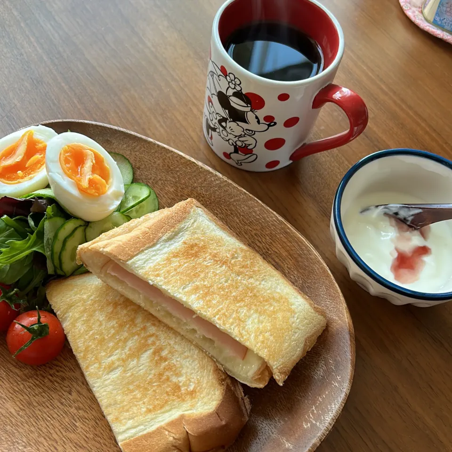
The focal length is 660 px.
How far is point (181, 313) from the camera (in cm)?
36.5
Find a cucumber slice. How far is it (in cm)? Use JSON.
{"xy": [49, 238], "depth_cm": 36.3}
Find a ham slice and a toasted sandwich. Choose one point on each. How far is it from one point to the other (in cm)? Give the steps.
Ham slice: at (178, 310), depth ≈ 36.6 cm
Toasted sandwich: at (209, 289), depth ≈ 35.3 cm
Gap in the image plane ≈ 2.2 cm
Depth gap = 36.6 - 35.3 = 1.3 cm
Distance = √(gap in the image plane² + depth gap²) = √(2.2² + 1.3²) = 2.6 cm
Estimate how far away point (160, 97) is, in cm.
43.6
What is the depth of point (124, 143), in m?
0.399
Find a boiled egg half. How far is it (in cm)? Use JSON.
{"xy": [83, 176], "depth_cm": 37.2}
